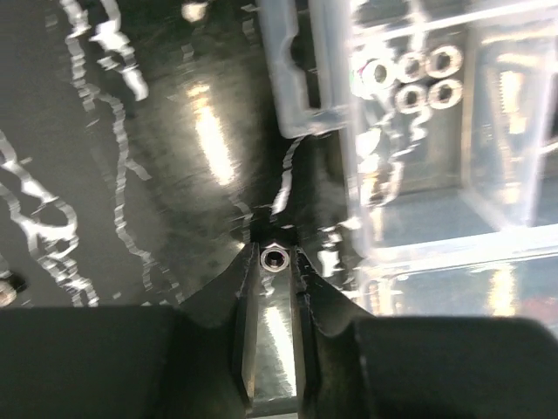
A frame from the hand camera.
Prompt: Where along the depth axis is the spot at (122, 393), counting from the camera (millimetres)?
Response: 30 mm

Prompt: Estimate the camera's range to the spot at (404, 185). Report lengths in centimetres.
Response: 13.7 cm

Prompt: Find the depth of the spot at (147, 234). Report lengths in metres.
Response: 0.151 m

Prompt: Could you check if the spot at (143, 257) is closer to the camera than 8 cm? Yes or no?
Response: no

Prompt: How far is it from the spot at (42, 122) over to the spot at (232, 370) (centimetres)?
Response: 12.2 cm

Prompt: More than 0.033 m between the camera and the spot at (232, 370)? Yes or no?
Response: yes

